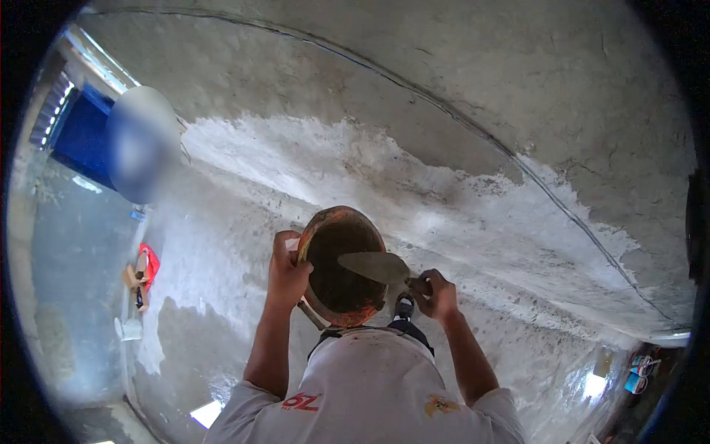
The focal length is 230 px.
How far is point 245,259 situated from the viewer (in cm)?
154.4

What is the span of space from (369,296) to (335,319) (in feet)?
0.45

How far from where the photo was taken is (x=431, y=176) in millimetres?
511

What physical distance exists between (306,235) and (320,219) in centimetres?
5.1

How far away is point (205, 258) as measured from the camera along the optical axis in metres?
1.54

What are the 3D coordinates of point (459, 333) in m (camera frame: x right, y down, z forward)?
(0.240, 0.246, 0.444)

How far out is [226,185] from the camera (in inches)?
65.96

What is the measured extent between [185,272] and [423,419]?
6.561 ft

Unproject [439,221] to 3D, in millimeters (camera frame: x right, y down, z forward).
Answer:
(294, -18, 761)

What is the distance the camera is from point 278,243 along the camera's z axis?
39.8cm

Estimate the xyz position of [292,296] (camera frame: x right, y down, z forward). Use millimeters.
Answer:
(-112, 125, 384)

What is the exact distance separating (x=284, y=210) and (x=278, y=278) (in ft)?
4.24

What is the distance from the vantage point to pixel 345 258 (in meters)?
0.50

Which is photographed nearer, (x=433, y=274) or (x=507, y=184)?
(x=507, y=184)

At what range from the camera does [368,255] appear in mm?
506

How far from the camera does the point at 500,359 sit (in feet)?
3.76

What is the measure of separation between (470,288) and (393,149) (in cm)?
119.0

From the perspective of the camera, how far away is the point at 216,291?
1.48m

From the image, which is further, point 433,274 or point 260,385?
point 433,274

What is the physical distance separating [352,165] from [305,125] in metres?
0.18
